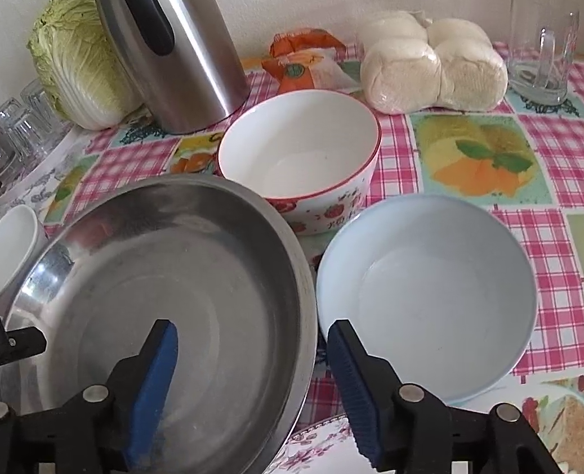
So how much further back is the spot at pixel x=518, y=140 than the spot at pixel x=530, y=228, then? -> Depth difference is 0.044 metres.
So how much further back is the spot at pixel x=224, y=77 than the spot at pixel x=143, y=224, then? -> Depth difference is 0.107 metres.
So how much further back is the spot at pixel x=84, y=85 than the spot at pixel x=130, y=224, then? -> Depth difference is 0.101 metres.
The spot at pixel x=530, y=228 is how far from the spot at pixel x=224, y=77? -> 0.329 metres or so.
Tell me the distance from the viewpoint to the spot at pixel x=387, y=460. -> Around 0.065 metres.
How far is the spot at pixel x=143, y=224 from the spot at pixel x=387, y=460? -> Best guess: 0.227 metres.
